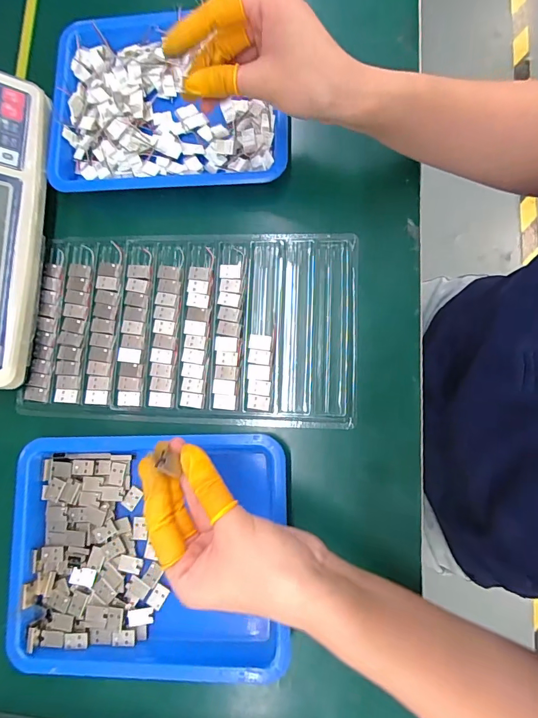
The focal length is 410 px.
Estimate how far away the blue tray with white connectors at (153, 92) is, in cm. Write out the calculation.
Edge pixels: (51, 118), (288, 118)
Real span ≈ 21.9 cm
Apparent span = 288 - 51 = 237 px
Distance = focal length · real span / apparent span = 410 · 21.9 / 237 = 37.9 cm
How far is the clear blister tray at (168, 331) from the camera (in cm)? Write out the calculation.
Edge pixels: (35, 329), (357, 335)
Real span ≈ 27.8 cm
Apparent span = √((357 - 35)² + (335 - 329)²) = 322 px
Distance = focal length · real span / apparent span = 410 · 27.8 / 322 = 35.4 cm
